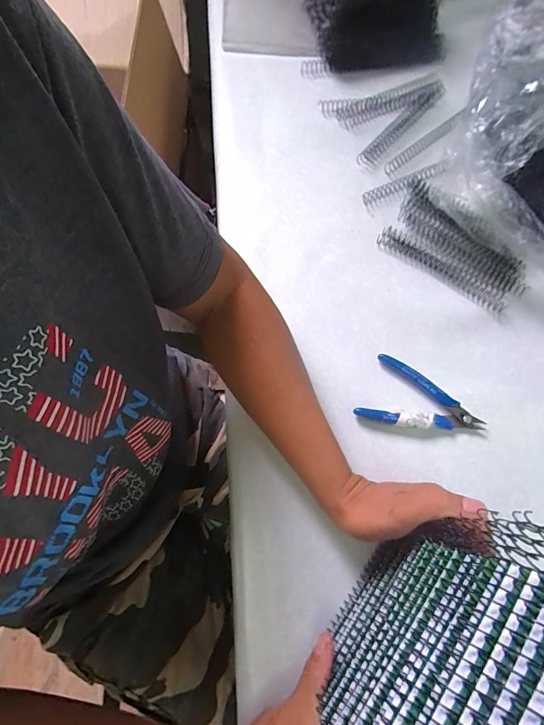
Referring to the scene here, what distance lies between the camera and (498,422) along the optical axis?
1.169ft

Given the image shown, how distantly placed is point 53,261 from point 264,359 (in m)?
0.16

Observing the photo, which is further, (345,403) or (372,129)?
(372,129)

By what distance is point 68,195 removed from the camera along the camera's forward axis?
0.619 feet

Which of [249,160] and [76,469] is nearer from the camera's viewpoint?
[76,469]

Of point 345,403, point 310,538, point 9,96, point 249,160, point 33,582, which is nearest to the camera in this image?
point 9,96

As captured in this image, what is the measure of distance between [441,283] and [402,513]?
0.27 meters

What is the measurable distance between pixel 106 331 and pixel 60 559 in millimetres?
161

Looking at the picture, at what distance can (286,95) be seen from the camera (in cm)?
50.6

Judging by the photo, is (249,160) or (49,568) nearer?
(49,568)

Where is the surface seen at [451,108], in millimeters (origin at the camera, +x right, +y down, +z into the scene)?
(231, -322, 485)

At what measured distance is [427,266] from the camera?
16.48 inches

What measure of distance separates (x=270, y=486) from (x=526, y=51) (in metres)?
0.60

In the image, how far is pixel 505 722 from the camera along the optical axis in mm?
110

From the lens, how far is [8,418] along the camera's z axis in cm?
19.5

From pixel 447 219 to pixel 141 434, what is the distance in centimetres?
39.9

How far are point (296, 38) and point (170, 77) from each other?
242mm

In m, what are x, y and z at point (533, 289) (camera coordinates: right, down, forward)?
(0.288, -0.078, 0.398)

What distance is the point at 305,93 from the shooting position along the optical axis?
50.5 centimetres

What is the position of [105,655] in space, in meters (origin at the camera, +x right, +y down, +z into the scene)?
(-0.193, 0.343, 0.404)

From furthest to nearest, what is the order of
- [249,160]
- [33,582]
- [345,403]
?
[249,160] > [345,403] > [33,582]

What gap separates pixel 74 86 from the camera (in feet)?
0.60

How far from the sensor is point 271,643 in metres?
0.29
